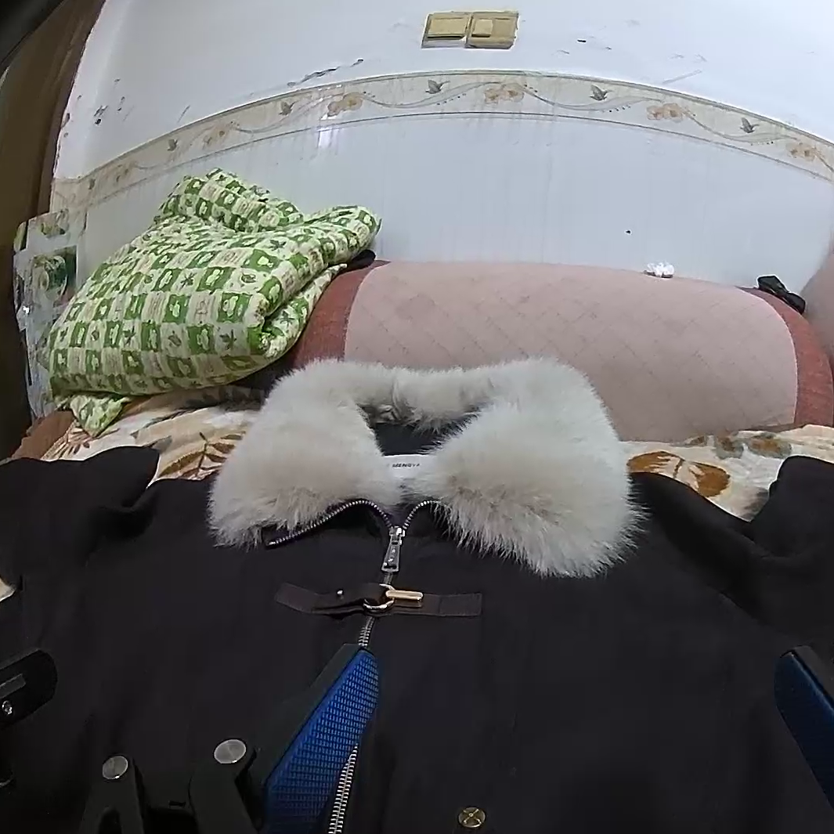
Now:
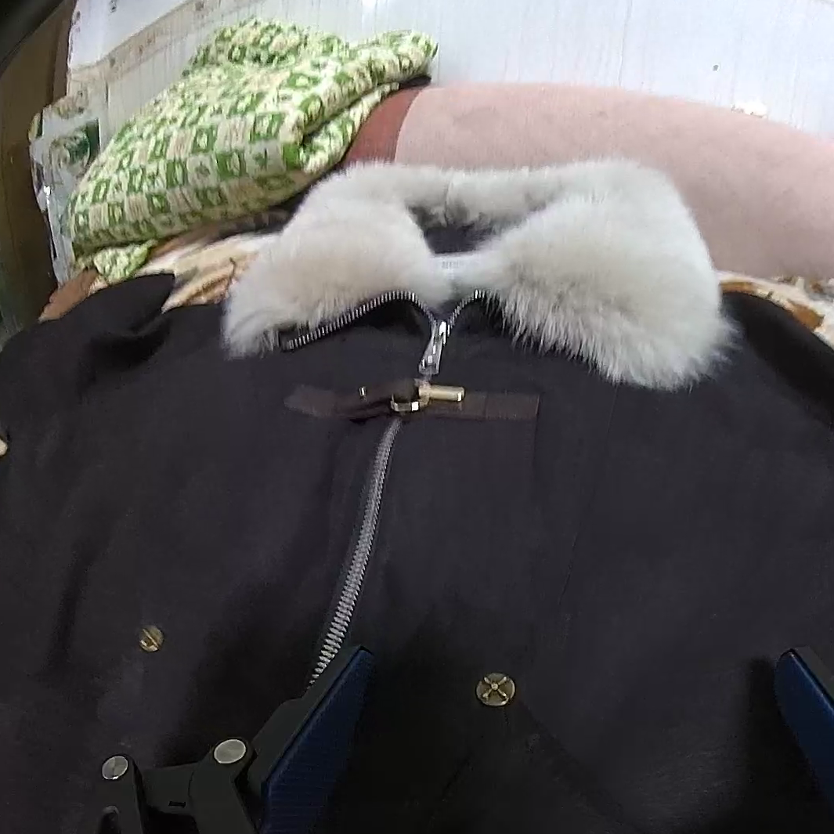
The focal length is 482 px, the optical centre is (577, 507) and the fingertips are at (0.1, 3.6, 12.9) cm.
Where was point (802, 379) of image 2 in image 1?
[697, 553]
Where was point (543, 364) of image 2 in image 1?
[483, 565]
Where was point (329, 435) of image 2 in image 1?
[314, 629]
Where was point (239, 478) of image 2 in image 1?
[246, 662]
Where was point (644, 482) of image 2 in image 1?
[567, 662]
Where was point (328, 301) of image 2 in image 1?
[302, 506]
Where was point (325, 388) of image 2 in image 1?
[307, 587]
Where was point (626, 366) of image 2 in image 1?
[550, 561]
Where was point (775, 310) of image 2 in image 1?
[677, 489]
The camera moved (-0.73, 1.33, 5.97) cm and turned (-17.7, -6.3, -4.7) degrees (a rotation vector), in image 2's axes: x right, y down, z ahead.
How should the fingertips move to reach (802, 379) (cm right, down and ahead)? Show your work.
In image 1: (697, 553)
Lens distortion: too large to triangulate
Estimated depth ≈ 23.4 cm
Right of the camera ≈ 12.2 cm
Down from the camera ≈ -7.0 cm
From the fingertips = (right, down, depth) - fingertips = (12.2, -7.0, 23.4) - (0.1, 3.6, 12.9) = (12.1, -10.6, 10.5) cm
Between the fingers? no
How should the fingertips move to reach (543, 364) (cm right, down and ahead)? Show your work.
In image 1: (483, 565)
Lens distortion: too large to triangulate
Estimated depth ≈ 24.5 cm
Right of the camera ≈ -1.8 cm
Down from the camera ≈ -7.5 cm
From the fingertips = (right, down, depth) - fingertips = (-1.8, -7.5, 24.5) - (0.1, 3.6, 12.9) = (-1.9, -11.1, 11.6) cm
Between the fingers? no
